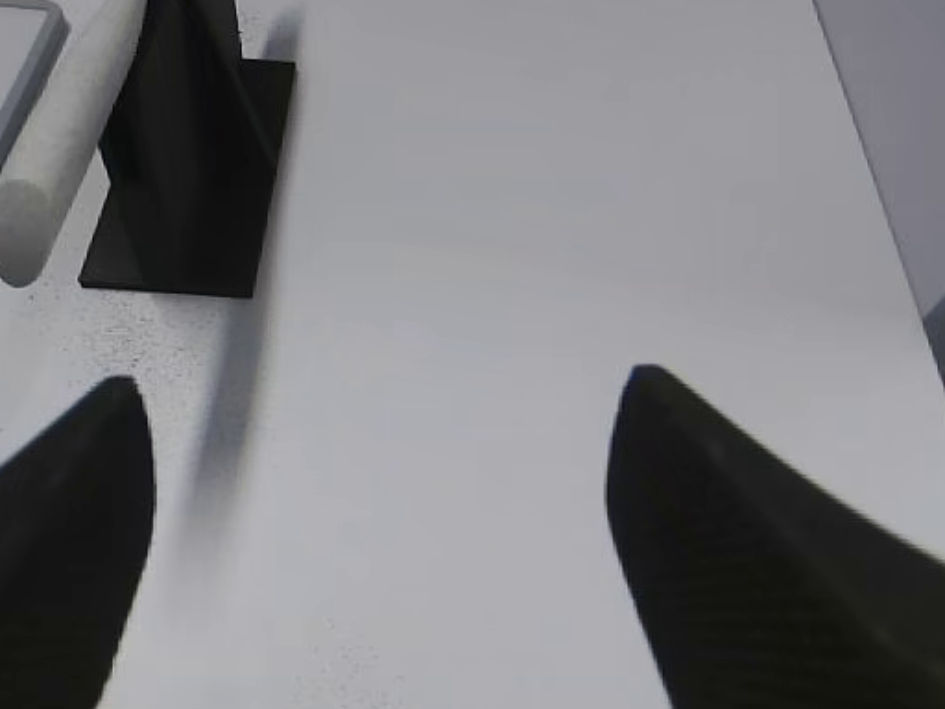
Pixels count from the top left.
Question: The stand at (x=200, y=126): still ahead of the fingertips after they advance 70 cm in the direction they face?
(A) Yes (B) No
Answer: (B)

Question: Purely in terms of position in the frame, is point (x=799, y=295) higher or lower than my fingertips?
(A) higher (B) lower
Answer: (A)

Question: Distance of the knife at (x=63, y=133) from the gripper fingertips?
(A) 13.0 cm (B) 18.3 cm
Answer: (B)

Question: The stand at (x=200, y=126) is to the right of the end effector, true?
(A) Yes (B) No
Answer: (B)

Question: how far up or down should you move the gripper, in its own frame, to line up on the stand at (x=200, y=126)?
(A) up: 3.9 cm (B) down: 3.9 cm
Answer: (B)

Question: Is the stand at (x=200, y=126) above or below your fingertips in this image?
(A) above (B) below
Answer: (A)

